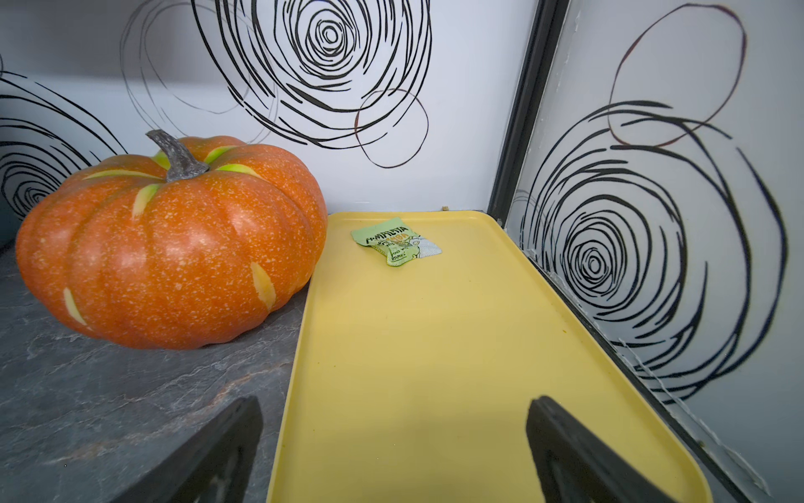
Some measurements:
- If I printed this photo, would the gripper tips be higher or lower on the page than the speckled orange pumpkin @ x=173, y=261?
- In the photo, the gripper tips appear lower than the speckled orange pumpkin @ x=173, y=261.
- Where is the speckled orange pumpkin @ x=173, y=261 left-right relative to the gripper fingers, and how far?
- I'd say 14.5 centimeters left.
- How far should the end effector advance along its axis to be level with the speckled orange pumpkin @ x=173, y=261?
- 9.7 centimeters ahead.
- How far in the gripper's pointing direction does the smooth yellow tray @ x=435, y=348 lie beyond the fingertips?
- About 13.0 centimeters along the axis.
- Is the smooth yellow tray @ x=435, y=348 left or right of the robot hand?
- Right, that's it.
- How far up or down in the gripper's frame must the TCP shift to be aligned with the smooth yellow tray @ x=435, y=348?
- Move the gripper 10.1 centimeters down.
